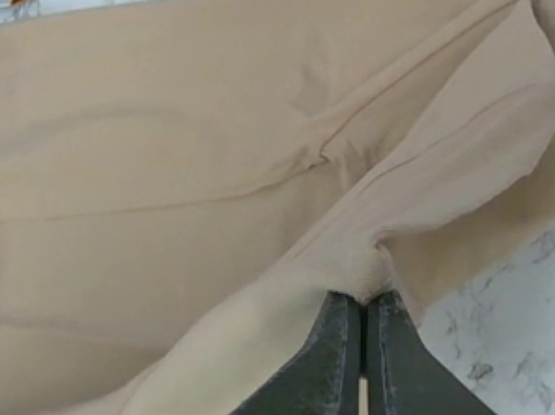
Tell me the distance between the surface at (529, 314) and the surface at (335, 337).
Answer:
0.269 m
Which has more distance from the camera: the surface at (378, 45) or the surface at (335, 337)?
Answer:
The surface at (378, 45)
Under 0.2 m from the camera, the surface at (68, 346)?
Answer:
No
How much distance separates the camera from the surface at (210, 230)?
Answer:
0.433 m
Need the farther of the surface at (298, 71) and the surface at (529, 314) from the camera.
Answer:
The surface at (298, 71)
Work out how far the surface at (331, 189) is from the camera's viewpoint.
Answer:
0.404 m
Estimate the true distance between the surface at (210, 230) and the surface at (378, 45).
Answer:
0.143 m
